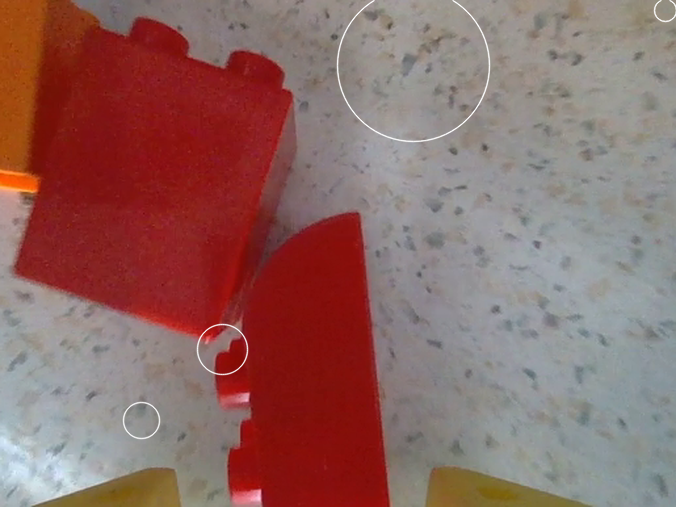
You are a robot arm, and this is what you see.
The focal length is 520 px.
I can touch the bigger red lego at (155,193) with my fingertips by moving 0.021 m to the left, 0.054 m up and 0.005 m forward.
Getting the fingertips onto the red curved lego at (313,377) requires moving 0.001 m to the right, 0.030 m up and 0.006 m back.
